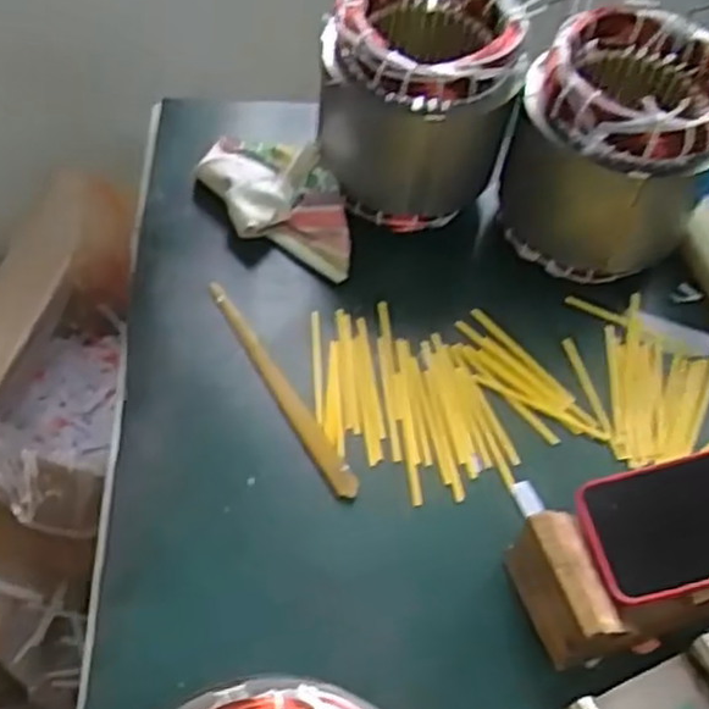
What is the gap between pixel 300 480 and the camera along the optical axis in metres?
0.586

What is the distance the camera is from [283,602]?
0.548 metres

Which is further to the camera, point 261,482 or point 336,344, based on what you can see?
point 336,344

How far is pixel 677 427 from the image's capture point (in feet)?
2.109

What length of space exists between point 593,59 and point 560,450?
0.305 m

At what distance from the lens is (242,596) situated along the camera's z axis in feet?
1.795

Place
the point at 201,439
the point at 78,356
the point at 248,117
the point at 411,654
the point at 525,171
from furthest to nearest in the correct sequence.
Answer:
1. the point at 78,356
2. the point at 248,117
3. the point at 525,171
4. the point at 201,439
5. the point at 411,654

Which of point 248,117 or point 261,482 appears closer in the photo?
point 261,482

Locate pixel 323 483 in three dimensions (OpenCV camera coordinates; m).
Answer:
(-0.021, 0.090, 0.586)

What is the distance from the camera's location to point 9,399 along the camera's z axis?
3.981 feet

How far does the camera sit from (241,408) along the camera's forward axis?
0.617 m

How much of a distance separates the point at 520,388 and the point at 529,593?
17.9cm

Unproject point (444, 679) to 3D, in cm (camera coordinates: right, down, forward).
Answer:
(5.7, 20.4, 52.7)

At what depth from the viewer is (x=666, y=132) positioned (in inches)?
23.26

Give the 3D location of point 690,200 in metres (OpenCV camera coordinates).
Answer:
(0.262, -0.120, 0.686)

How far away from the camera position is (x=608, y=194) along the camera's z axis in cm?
69.0

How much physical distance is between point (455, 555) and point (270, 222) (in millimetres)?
303

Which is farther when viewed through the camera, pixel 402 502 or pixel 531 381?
pixel 531 381

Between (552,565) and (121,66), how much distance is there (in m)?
1.146

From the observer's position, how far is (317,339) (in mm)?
659

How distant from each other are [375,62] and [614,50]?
0.196 metres

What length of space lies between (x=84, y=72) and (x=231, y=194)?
0.818 metres

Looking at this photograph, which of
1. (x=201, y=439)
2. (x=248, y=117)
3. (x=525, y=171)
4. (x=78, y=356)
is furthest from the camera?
(x=78, y=356)
